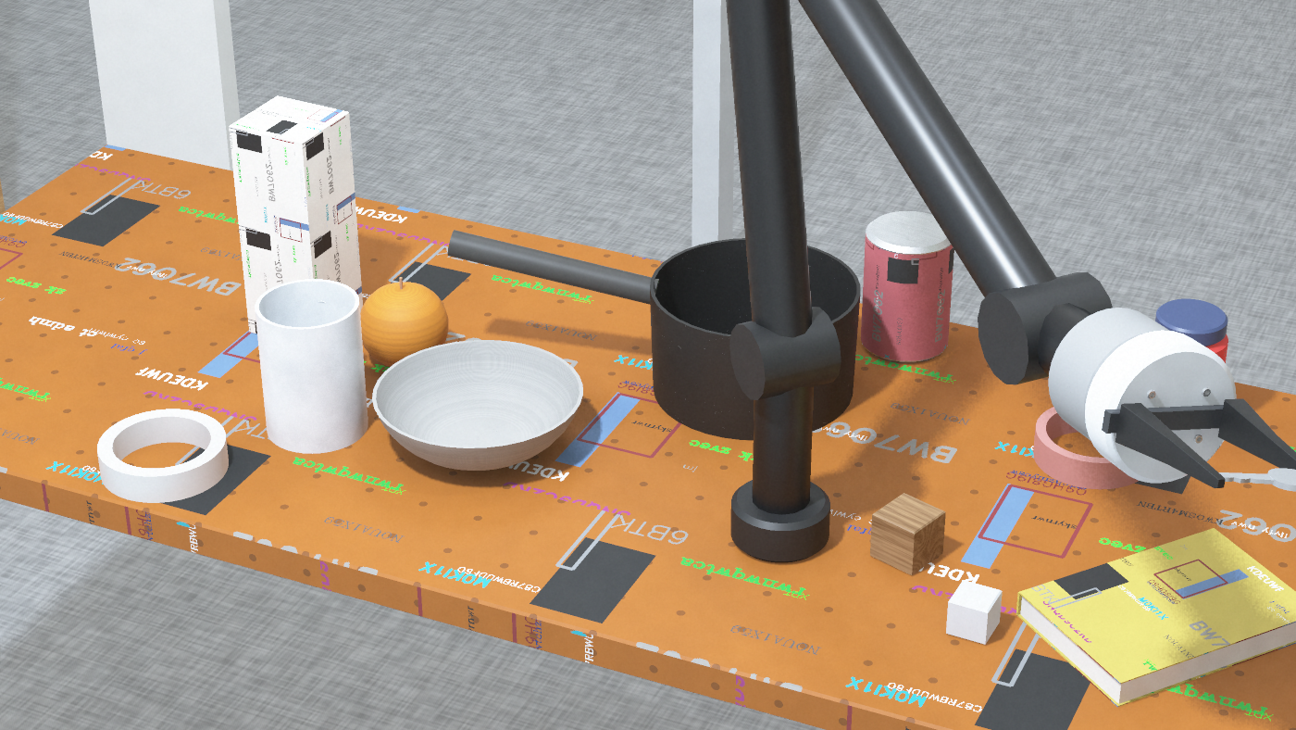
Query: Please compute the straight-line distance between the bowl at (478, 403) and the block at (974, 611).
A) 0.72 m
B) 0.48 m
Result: B
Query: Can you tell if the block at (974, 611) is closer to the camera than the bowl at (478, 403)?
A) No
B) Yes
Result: B
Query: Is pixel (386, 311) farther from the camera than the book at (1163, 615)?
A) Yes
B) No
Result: A
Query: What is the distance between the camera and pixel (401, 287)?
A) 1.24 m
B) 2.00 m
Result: B
